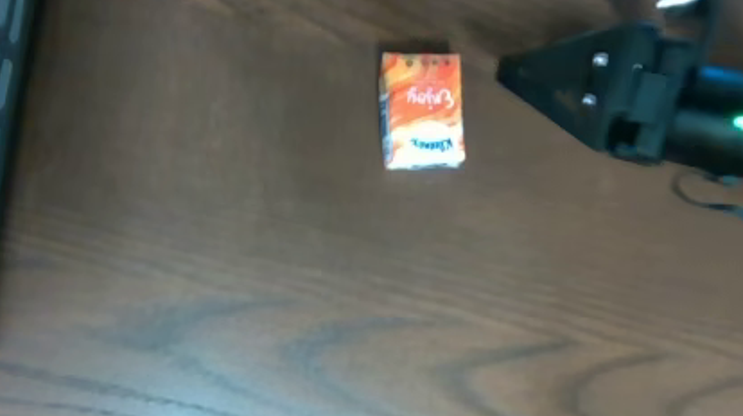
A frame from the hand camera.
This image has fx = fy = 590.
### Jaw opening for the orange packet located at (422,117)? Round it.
5 cm

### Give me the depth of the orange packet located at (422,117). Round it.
39 cm

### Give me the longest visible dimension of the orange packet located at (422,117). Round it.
8 cm

